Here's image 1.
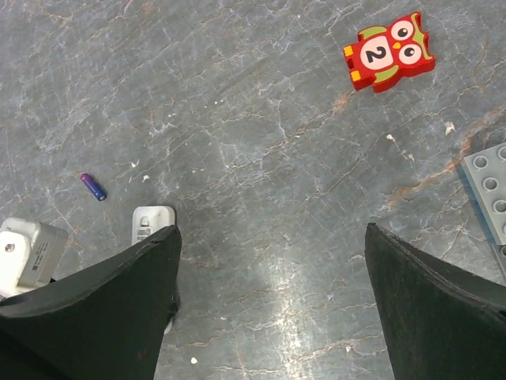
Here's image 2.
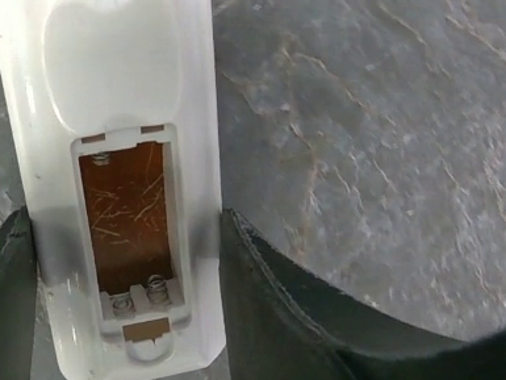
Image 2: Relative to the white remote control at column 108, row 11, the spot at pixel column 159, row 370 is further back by 3.6 cm.
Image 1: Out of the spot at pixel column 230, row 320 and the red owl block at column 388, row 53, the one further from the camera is the spot at pixel column 230, row 320.
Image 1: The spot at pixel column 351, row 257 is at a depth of 30.8 cm.
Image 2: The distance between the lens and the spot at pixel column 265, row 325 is 9.3 cm.
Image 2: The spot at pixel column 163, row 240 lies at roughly 14.0 cm from the camera.
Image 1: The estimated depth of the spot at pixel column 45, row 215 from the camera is 47.9 cm.
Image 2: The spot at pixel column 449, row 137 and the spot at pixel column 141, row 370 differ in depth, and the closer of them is the spot at pixel column 141, row 370.
